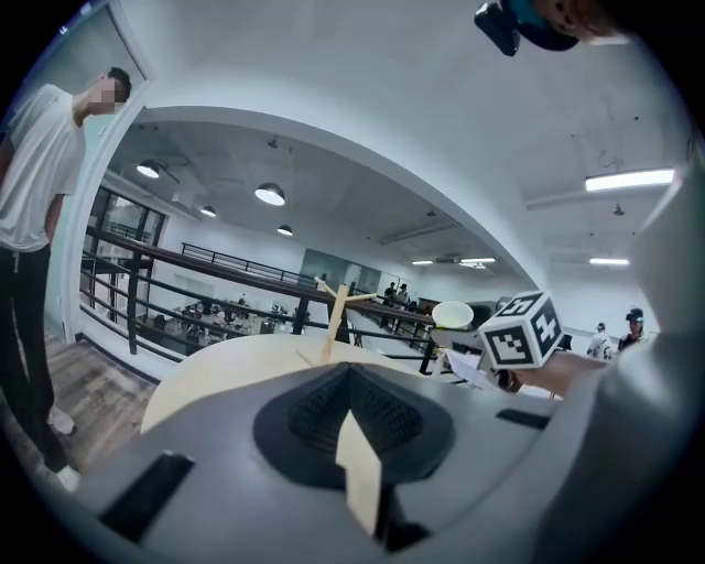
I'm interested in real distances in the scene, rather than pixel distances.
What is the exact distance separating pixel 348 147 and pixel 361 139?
0.124 m

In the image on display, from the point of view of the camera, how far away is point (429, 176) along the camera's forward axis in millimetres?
1324

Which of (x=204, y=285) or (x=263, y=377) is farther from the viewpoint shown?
(x=204, y=285)

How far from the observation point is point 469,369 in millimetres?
963

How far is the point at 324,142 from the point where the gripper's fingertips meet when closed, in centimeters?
157.5

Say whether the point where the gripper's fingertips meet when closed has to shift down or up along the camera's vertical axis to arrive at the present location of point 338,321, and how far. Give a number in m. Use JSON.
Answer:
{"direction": "down", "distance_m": 0.038}

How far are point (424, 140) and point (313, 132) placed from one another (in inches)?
43.92

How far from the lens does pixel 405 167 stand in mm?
1233

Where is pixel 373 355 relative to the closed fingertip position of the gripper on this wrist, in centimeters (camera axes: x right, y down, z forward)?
(11.9, 36.2, 77.5)

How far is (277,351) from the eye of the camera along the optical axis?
62.1cm

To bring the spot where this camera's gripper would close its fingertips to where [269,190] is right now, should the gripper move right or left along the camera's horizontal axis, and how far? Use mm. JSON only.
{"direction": "left", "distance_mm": 1281}

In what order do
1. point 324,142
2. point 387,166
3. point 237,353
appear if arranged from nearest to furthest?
point 237,353, point 324,142, point 387,166

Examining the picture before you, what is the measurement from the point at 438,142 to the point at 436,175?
19.81 inches

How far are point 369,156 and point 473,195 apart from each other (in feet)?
4.359

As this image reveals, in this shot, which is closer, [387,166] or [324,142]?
[324,142]

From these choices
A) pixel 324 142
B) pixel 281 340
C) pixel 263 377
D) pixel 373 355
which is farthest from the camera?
pixel 324 142

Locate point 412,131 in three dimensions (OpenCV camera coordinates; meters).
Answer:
(0.606, -1.485, 1.261)

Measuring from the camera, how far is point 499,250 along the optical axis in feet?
6.591

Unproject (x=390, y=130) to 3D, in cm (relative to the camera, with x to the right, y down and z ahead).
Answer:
(35.5, -136.9, 118.1)

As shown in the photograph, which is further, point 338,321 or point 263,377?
point 263,377

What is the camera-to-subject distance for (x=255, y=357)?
523mm

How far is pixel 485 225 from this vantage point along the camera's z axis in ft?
5.406

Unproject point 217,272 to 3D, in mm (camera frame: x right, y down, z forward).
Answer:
(-853, -56, 897)

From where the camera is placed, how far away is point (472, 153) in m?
1.567

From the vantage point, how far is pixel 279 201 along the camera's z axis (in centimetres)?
251.3

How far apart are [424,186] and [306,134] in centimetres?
112.8

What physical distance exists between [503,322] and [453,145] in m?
2.342
